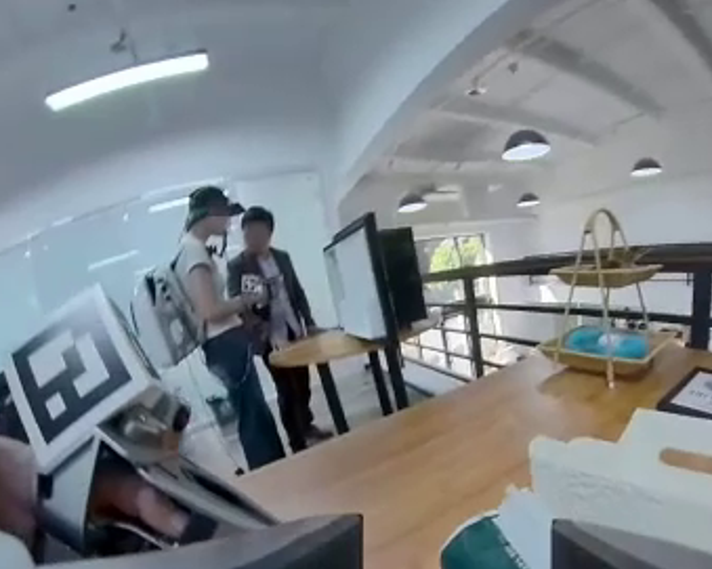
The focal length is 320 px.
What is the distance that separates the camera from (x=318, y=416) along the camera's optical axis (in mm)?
2365

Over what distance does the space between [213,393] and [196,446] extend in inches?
27.37

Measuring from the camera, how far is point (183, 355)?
4.436ft

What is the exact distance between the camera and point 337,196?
12.239ft

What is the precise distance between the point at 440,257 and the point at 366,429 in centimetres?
533.4

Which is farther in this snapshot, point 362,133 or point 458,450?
point 362,133

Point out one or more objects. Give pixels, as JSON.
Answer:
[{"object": "white tissue holder", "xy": [696, 467]}]

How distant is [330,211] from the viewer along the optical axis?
12.177ft

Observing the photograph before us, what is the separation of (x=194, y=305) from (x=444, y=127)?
4.359 metres

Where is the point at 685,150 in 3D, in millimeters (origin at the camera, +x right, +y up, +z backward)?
(4749, 2545, -3234)

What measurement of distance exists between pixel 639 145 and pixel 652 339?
5.764 meters

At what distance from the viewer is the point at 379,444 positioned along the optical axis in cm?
49.2

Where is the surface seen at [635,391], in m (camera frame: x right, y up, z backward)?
(0.484, -0.169, -0.389)

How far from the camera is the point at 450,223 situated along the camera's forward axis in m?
5.679

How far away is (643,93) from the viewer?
320.7cm

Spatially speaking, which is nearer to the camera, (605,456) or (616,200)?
(605,456)

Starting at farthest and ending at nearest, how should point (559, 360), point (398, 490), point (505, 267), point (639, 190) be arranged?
point (639, 190) > point (505, 267) > point (559, 360) > point (398, 490)

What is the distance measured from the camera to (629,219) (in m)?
4.297
